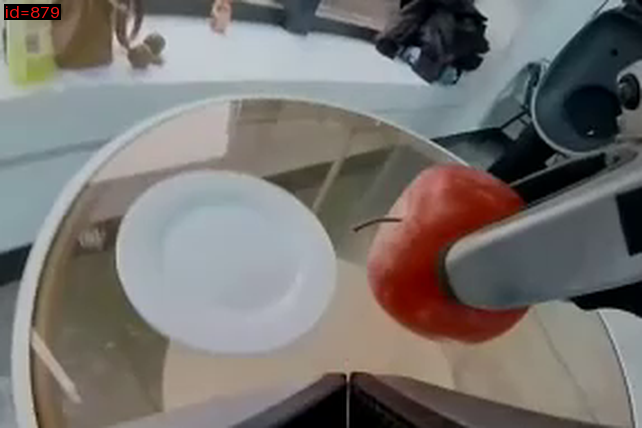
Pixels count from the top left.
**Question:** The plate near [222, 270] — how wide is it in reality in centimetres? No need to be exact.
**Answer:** 15 cm

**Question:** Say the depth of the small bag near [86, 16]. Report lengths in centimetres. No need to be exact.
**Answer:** 36 cm

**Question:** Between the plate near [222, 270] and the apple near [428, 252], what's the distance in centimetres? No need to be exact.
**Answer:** 15 cm

